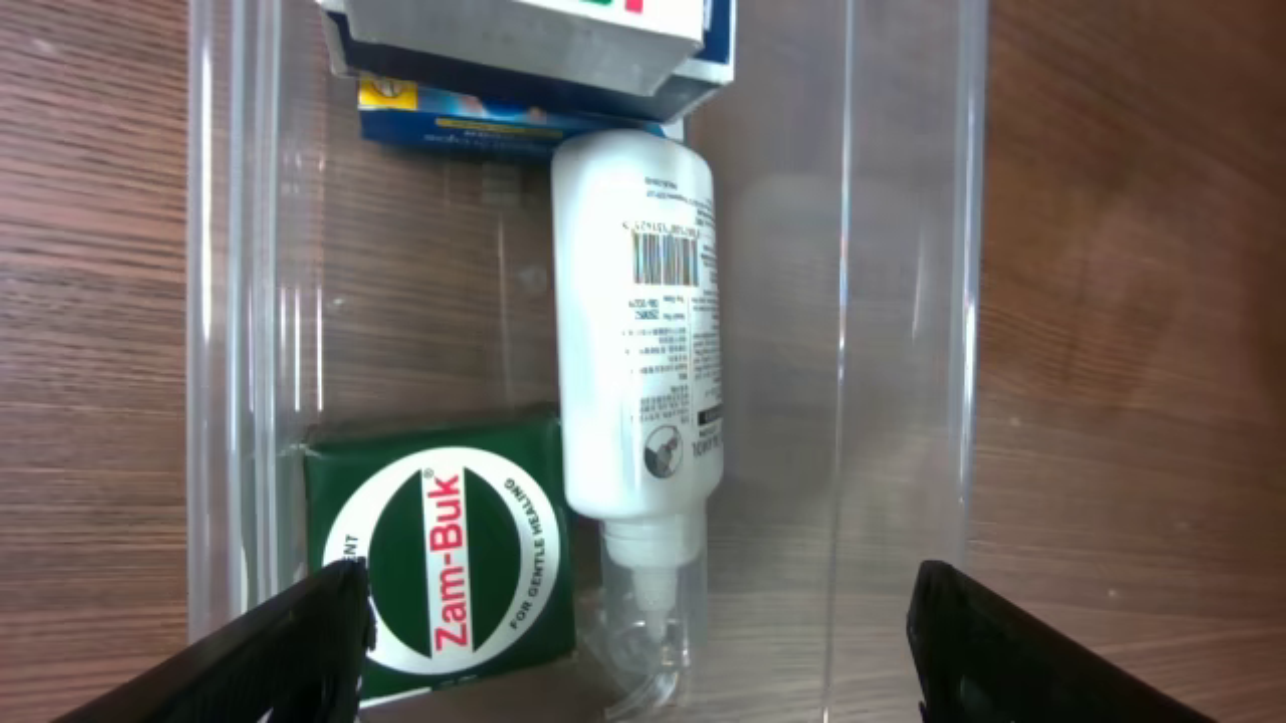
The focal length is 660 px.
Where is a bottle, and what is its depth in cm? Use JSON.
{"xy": [639, 378], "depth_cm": 15.5}
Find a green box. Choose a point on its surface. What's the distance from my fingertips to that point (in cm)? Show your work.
Where the fingertips would meet: at (638, 594), depth ≈ 9.5 cm
Green box: at (435, 501), depth ≈ 15.0 cm
Ahead = object depth − fingertip depth = 15.0 − 9.5 = 5.5 cm
Right of the fingertips ≈ -4.7 cm
Down from the fingertips ≈ -0.2 cm
Straight-line distance = √(ahead² + right² + down²) = √(5.5² + (-4.7)² + (-0.2)²) = 7.2 cm
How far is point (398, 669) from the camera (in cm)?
14.8
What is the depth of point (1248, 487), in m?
0.38
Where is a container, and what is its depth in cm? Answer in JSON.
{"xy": [372, 248], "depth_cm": 17.5}
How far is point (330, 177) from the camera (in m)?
0.17
